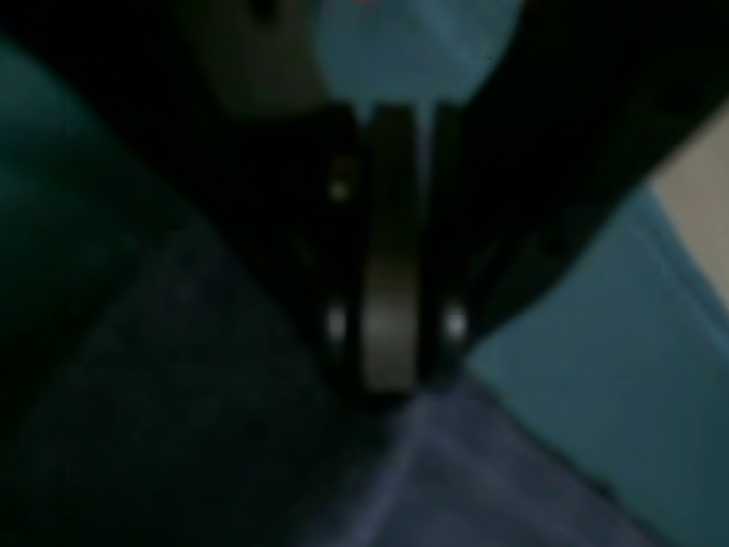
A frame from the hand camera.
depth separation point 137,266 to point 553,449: 101 mm
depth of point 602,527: 272 mm
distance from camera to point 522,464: 247 mm
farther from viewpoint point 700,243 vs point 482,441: point 700,243
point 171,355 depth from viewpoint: 160 mm
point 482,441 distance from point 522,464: 24 mm
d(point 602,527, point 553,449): 41 mm
